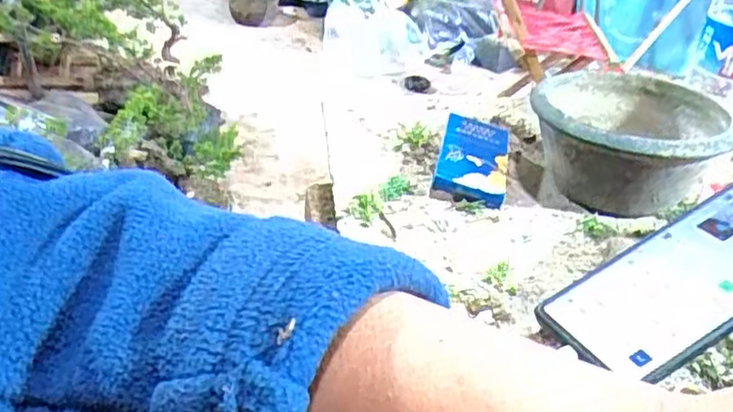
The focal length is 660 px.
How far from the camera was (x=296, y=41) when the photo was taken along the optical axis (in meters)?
2.476

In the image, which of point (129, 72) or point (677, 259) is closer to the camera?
point (677, 259)

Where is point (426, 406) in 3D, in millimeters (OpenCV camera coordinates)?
(12, 40, 131)

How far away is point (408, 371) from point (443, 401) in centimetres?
1.1

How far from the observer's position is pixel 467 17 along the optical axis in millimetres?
2067

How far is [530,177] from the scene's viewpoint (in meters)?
0.547

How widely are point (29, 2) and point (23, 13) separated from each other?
0.144ft

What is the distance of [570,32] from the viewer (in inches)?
64.67

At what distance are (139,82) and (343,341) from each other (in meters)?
1.962

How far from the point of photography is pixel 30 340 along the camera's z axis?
0.567 feet

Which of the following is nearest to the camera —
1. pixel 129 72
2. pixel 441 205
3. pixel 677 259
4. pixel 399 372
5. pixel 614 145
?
pixel 399 372

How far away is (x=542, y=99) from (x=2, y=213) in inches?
15.61

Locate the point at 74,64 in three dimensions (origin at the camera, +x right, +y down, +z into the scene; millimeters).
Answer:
(-963, -467, 2210)

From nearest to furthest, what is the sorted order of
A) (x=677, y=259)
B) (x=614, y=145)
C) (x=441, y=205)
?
(x=677, y=259) < (x=614, y=145) < (x=441, y=205)

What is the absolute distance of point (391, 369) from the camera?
5.49 inches

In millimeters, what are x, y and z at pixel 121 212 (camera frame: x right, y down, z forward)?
(-70, 2, 189)

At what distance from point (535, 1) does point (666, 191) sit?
1858 mm

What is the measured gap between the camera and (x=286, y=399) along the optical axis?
135 mm

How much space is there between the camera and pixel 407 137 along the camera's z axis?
0.564m

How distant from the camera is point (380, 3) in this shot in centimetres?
209.9

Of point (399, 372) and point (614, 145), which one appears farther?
point (614, 145)

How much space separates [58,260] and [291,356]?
0.081 metres

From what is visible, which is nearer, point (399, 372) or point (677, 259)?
point (399, 372)
